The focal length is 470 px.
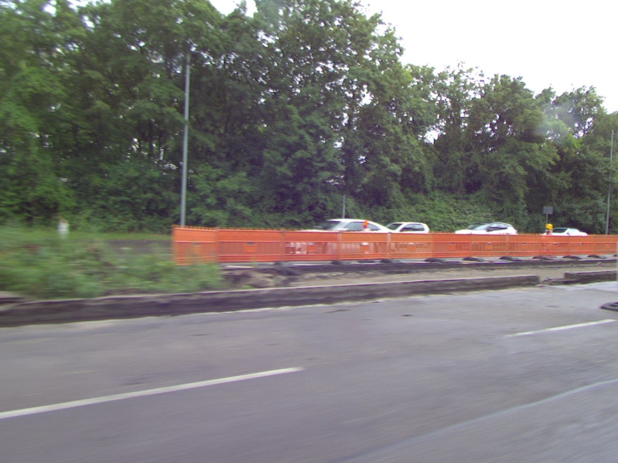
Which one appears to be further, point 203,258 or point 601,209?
point 601,209

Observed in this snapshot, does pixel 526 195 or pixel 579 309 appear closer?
pixel 579 309

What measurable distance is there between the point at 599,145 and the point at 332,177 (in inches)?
1016

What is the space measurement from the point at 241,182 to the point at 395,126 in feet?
39.4

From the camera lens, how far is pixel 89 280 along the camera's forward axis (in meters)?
7.80

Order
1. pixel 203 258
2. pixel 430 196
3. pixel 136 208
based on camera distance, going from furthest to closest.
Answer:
1. pixel 430 196
2. pixel 136 208
3. pixel 203 258

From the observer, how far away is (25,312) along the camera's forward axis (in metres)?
7.22

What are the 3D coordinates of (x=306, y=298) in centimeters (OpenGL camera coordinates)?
(-6, -131, -964)

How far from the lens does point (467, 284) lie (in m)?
12.1

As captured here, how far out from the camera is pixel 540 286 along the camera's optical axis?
12086 mm

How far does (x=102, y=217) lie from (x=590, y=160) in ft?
137

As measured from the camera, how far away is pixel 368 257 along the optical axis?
16789 millimetres

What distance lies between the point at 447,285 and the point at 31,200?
21.4 meters

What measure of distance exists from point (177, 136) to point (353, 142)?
11.5 m

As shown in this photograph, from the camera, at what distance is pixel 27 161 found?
23.3 m

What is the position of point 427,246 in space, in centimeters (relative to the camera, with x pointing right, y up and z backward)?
(455, -56, -1805)

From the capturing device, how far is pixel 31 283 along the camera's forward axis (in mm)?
7535

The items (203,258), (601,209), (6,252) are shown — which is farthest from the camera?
(601,209)

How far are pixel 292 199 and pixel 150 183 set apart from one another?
9214 millimetres

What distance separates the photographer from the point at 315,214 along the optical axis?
31064 mm

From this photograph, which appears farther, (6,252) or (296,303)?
(296,303)

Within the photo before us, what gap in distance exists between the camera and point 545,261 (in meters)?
19.7

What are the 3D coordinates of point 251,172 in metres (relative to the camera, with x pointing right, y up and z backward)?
(-3.86, 3.82, -31.74)
